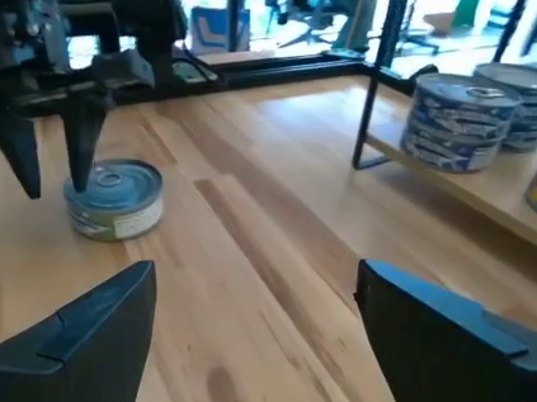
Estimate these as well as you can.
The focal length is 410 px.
**what in-plane offset gets the end effector aligned with the blue-labelled tin at (465, 105) in the wrist cam view
Answer in inches. Reply in plain English.**
Move 7.4 inches to the right and 0.6 inches up to align with the blue-labelled tin at (465, 105).

**How far in front of the tool tip does the blue-labelled tin at (465, 105) sit along the tool axis, ignoring sideways offset? Answer in inches. Reply in plain English.**
Still 9.9 inches.

**How far laterally do the gripper fingers have to travel to be aligned with the silver-lidded tuna tin at (116, 211)? Answer in inches. Reply in plain English.**
Something like 3.8 inches to the left.

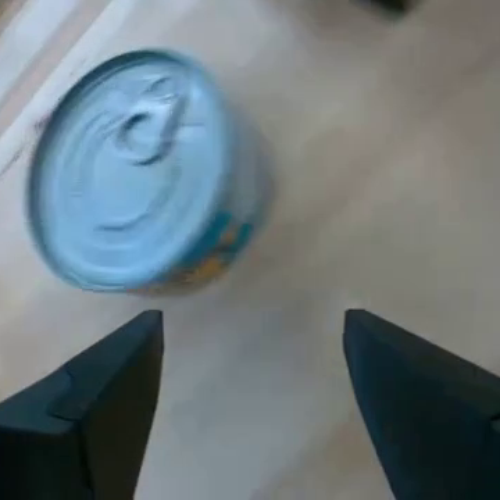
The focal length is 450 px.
**what in-plane offset gets the end effector aligned with the blue albacore tuna tin at (146, 192) in the wrist cam view
Answer in inches. Reply in plain English.**
Move 1.3 inches to the left and 1.0 inches up to align with the blue albacore tuna tin at (146, 192).

**How far in front of the tool tip does the blue albacore tuna tin at (146, 192) sit along the tool axis, ignoring sideways offset? Answer in inches. Reply in plain English.**
Still 1.7 inches.

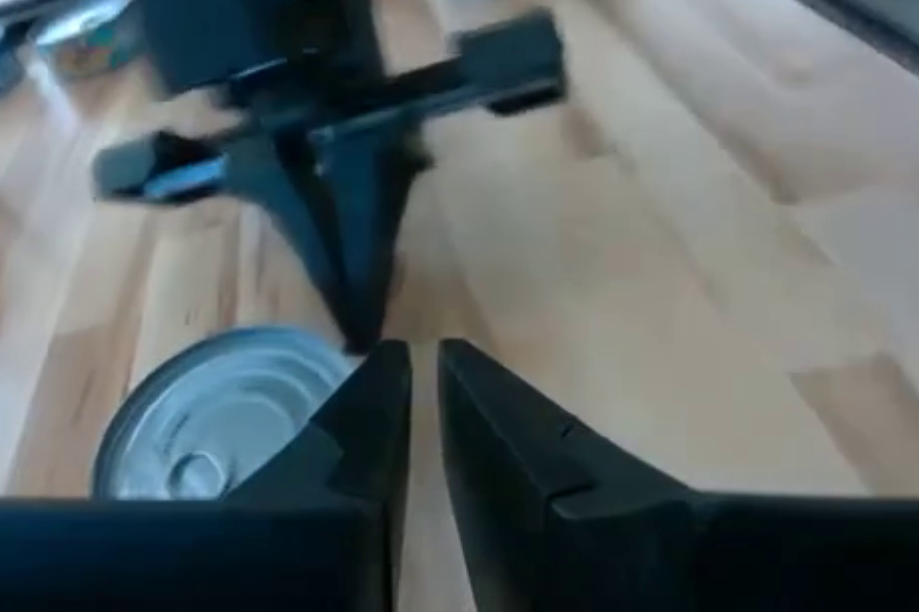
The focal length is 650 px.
**what in-plane offset gets the end effector aligned with the silver-lidded tin at (228, 401) in the wrist cam view
Answer in inches. Reply in plain English.**
Move 2.3 inches to the left and 2.4 inches down to align with the silver-lidded tin at (228, 401).

**How far in front of the tool tip does the silver-lidded tin at (228, 401) sit along the tool axis, ignoring sideways offset? Answer in inches. Reply in plain English.**
Still 3.4 inches.

